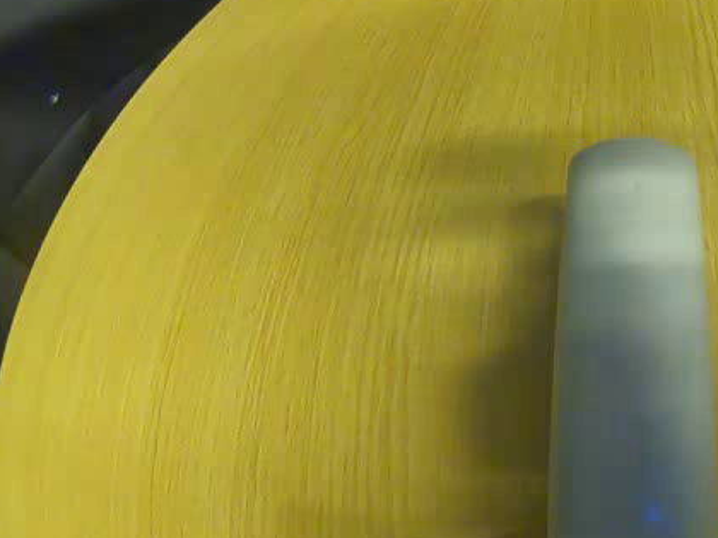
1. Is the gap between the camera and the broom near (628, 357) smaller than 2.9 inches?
No
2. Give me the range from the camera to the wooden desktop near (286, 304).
21.7 centimetres
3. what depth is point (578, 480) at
9.9 centimetres
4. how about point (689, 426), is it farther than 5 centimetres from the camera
Yes
